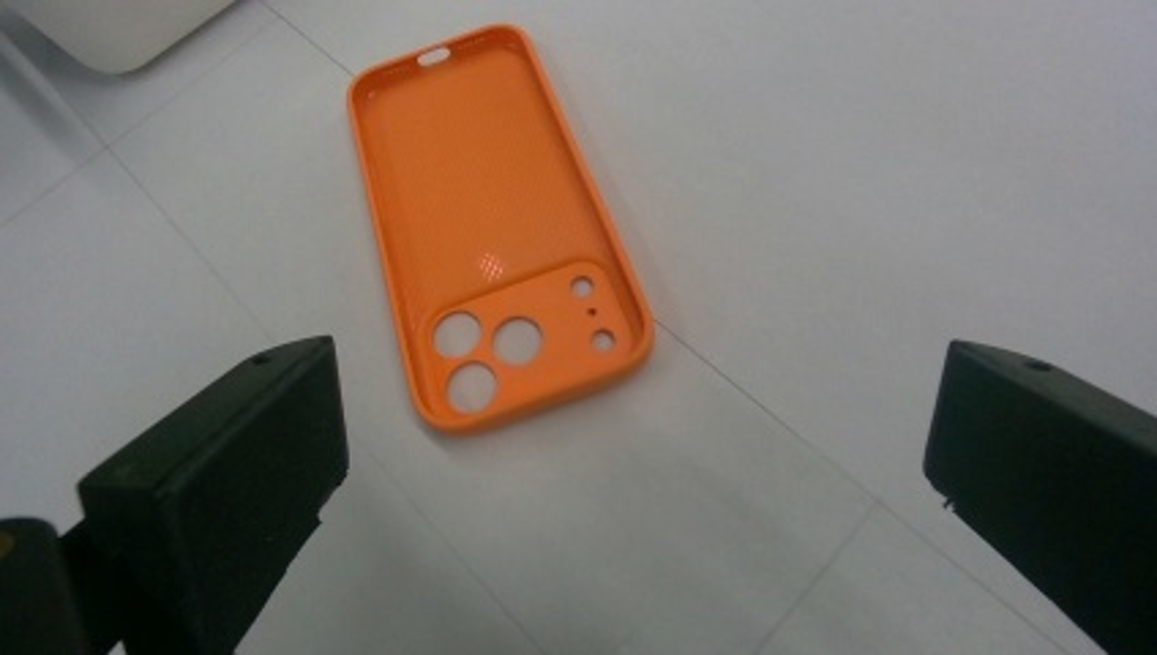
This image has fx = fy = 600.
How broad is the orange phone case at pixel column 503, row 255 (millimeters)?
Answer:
about 77 mm
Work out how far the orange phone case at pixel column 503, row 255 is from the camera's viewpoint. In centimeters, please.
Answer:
about 20.3 cm
